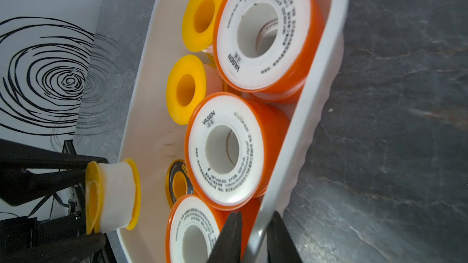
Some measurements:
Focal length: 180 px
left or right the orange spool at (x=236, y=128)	left
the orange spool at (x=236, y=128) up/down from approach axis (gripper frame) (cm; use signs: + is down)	-3
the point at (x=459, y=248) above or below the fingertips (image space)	below
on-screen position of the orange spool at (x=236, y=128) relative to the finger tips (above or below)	above
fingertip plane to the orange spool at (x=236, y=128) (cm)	4
